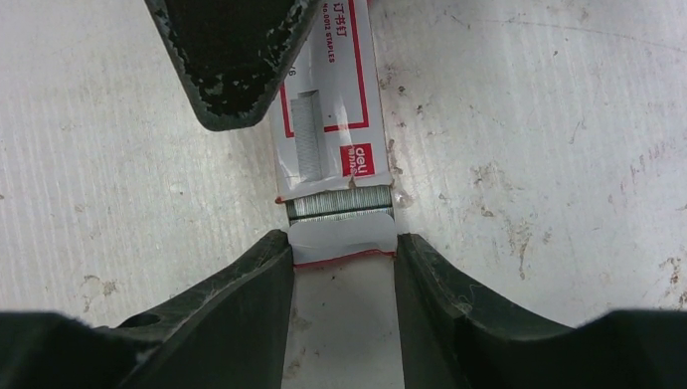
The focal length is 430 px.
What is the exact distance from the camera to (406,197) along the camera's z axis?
152 mm

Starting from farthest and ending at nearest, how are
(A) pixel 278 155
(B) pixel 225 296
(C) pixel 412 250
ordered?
(A) pixel 278 155
(C) pixel 412 250
(B) pixel 225 296

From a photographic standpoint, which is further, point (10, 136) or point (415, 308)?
point (10, 136)

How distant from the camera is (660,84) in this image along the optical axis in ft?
0.495

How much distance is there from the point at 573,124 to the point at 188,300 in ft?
0.453

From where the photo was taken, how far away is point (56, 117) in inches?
6.15

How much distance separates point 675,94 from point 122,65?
7.85 inches

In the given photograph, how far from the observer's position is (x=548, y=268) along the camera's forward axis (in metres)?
0.151

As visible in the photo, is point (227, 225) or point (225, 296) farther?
point (227, 225)

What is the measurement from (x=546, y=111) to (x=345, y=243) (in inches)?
3.36

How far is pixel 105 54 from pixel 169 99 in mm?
29

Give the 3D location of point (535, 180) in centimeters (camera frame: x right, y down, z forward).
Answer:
(6.8, -0.5, 15.1)

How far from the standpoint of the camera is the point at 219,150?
15.4 cm

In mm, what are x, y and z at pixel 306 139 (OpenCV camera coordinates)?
(-12, -18, 142)

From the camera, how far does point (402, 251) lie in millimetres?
123

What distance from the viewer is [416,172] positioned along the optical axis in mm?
152

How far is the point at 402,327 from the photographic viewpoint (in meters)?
0.123

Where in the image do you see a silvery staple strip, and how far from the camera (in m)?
(342, 200), 0.145 m
